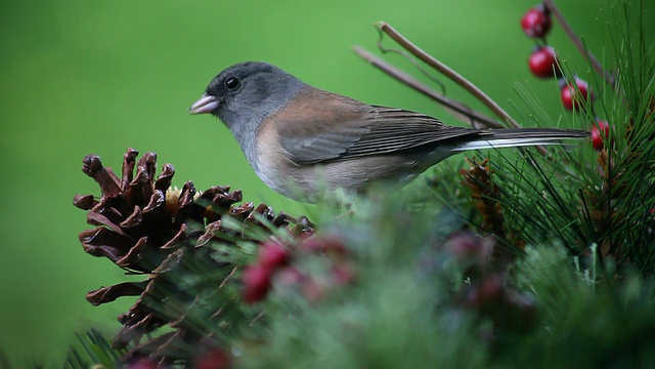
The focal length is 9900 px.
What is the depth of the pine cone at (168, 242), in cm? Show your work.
Edge pixels: (80, 232), (311, 231)
True span ~ 6.3 cm
Span in pixels = sqrt((311 - 80)**2 + (232 - 231)**2) = 231 px
Depth = focal length * true span / span in pixels = 9900 * 6.3 / 231 = 270.0 cm
